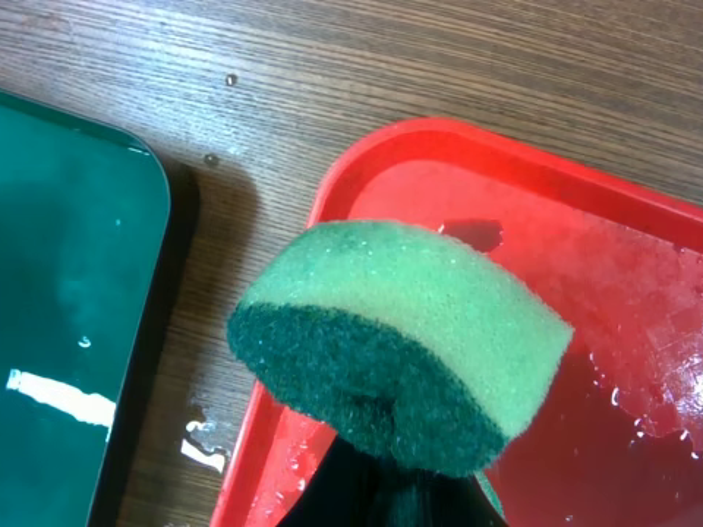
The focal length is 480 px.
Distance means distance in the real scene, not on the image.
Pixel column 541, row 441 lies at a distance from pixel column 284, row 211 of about 6.1 inches.
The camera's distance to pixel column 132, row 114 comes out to 8.5 inches.
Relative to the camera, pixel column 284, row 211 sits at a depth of 8.4 inches.
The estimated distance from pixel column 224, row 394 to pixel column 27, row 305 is 3.9 inches.
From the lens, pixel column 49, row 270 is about 8.9 inches away.
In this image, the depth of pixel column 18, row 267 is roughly 9.0 inches.
